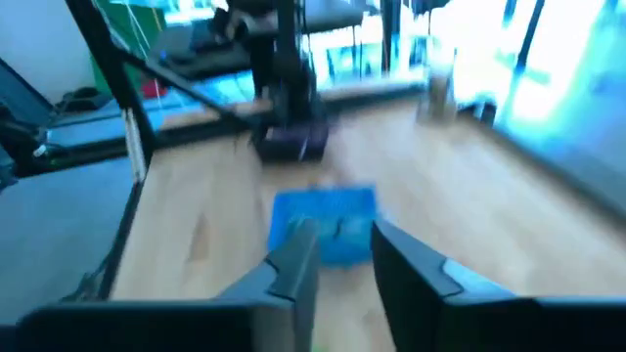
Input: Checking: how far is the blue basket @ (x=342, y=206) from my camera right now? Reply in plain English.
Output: Estimated at 49.5 cm.
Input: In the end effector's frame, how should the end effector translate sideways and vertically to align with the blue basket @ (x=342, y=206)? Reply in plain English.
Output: Go 2.6 cm to the right and 16.1 cm down.
